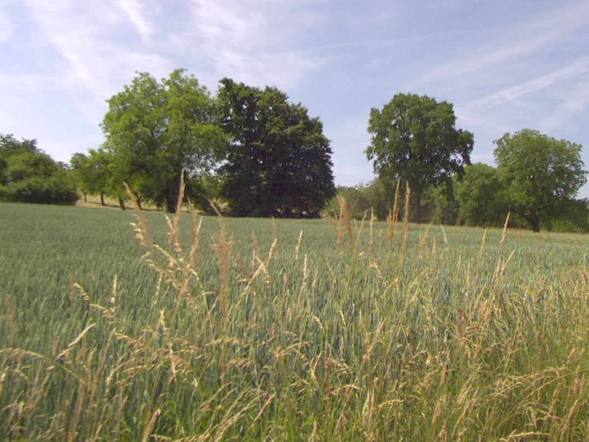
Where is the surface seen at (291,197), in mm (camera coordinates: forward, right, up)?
(50413, -209, 2085)

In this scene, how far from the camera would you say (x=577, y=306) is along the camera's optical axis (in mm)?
5036

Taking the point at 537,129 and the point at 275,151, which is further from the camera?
the point at 537,129

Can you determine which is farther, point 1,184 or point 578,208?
point 578,208

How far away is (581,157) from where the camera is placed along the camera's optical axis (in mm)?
76595

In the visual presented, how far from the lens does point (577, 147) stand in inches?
3018

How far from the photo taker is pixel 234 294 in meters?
4.77

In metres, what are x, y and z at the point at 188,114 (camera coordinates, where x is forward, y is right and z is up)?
(48.86, -9.39, 9.13)

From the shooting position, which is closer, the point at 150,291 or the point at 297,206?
the point at 150,291

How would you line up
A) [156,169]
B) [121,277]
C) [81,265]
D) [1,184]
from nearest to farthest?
[121,277] < [81,265] < [156,169] < [1,184]

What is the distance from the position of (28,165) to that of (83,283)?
69734 mm

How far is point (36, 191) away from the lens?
61.3m

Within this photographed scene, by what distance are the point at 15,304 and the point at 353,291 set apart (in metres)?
2.67

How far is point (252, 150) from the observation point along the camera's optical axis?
5322 cm

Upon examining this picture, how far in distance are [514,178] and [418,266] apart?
76498 millimetres

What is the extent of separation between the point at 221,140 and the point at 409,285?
169ft

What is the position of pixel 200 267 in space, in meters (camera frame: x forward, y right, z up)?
(5.57, -0.95, -0.46)

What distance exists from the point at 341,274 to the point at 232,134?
4517cm

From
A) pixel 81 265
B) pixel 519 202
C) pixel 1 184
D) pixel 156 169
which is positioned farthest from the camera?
pixel 519 202

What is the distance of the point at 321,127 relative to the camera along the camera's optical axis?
57046mm

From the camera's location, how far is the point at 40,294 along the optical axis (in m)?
4.04

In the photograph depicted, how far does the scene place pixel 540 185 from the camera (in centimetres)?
7643

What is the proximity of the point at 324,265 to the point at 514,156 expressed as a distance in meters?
77.7
